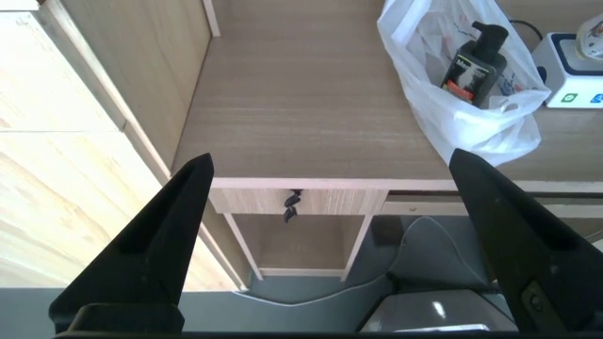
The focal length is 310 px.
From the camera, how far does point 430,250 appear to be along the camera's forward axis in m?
1.104

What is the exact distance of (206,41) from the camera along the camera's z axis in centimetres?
58.3

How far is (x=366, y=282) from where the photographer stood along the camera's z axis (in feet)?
3.428

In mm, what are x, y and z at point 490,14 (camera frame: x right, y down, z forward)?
(291, -249, 468)

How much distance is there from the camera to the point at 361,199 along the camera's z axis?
1.681 feet

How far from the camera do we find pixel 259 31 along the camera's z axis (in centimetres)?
61.9

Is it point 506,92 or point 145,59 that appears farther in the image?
point 506,92

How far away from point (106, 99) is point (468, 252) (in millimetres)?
1163

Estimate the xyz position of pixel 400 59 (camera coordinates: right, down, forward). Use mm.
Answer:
(149, -173, 453)

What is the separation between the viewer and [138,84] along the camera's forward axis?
0.351m

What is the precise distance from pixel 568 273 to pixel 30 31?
1.119ft

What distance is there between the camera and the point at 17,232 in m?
0.567

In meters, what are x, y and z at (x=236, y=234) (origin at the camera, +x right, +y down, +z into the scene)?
(-0.137, 0.126, 0.700)

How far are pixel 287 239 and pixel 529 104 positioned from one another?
771 millimetres

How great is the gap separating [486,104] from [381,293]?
0.741 metres

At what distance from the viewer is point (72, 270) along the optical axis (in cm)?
77.6

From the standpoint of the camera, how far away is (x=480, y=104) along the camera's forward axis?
0.477m

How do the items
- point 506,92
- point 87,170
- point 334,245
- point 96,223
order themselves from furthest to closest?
point 334,245 > point 96,223 > point 506,92 > point 87,170

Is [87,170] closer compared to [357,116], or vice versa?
[87,170]

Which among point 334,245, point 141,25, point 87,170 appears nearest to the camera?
point 141,25

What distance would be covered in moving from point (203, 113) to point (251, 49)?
17.7cm

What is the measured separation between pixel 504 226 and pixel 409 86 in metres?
0.411

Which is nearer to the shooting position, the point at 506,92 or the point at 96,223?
the point at 506,92
